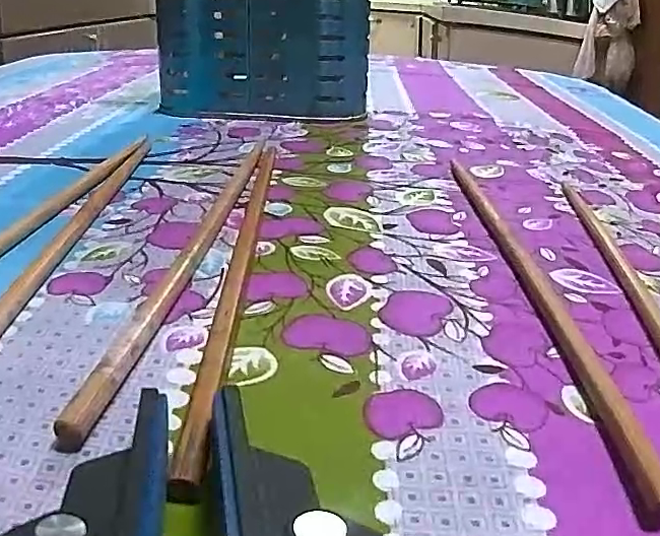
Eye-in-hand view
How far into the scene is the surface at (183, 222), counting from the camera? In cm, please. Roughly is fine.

It's about 23 cm away.

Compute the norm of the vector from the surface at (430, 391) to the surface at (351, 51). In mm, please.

Around 294 mm.

